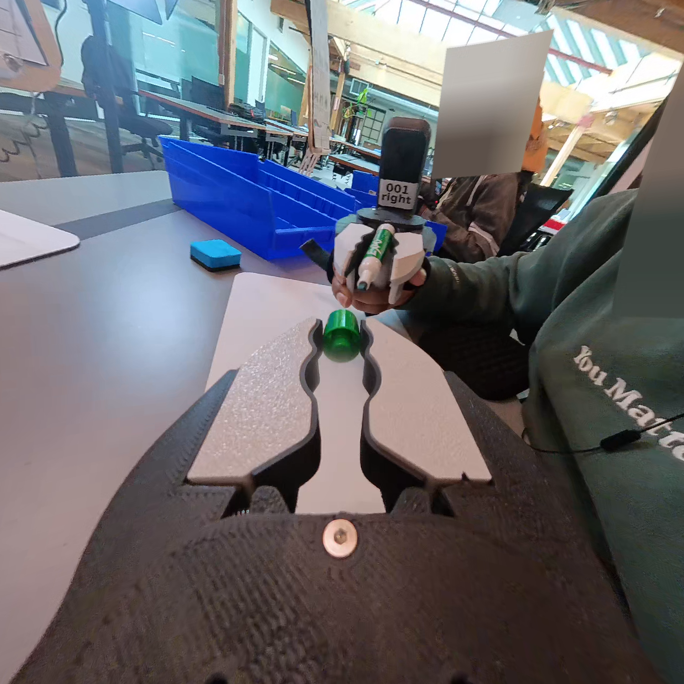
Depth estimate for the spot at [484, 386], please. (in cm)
Estimated at 31.4 cm.

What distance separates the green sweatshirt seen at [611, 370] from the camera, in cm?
Maybe 24.6 cm.

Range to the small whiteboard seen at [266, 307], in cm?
The camera is 34.5 cm from the small whiteboard seen at [266, 307].

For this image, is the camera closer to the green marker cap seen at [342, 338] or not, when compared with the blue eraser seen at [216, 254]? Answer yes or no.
yes

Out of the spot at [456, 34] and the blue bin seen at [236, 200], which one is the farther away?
I think the spot at [456, 34].

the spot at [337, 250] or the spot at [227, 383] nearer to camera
The spot at [227, 383] is in front.

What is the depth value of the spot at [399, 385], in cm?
Close to 8.9 cm.

